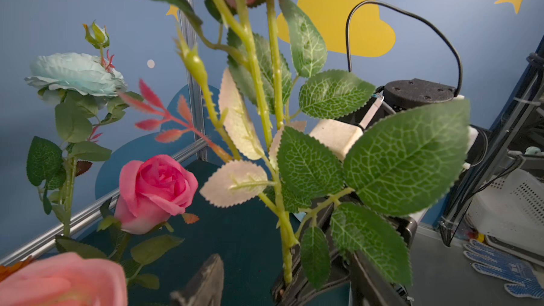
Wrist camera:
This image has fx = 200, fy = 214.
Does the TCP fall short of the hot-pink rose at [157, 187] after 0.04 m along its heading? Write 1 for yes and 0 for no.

1

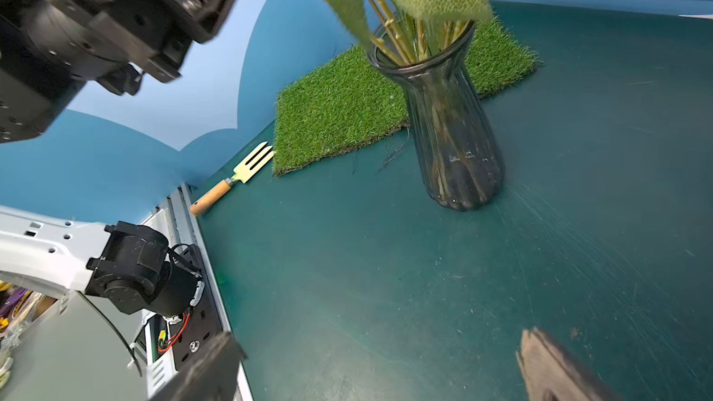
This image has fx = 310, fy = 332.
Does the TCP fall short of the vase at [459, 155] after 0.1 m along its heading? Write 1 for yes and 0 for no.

1

